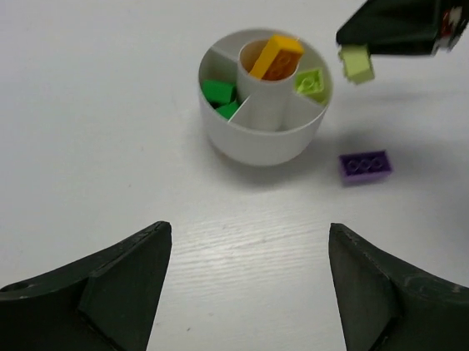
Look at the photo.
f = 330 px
Question: Estimate the distance from the fingertips to the small purple brick near (360, 167). [meters] Leave out the unit.
Answer: 0.294

Question: Left or right: which way must the jaws travel to line up with the orange-yellow brick near (276, 63)?
Answer: right

Question: Does the lime green brick near (358, 67) lie on the left-hand or right-hand side of the gripper?
Answer: right

Question: Determine if the end effector, advanced 0.12 m along its pointing direction, would still be short of the lime green brick near (358, 67). Answer yes or no.
Answer: Yes.

Question: How much further along its pointing direction must the tool tip go to reach the level of the orange-yellow brick near (276, 63) in meters? Leave out the unit.
Answer: 0.229

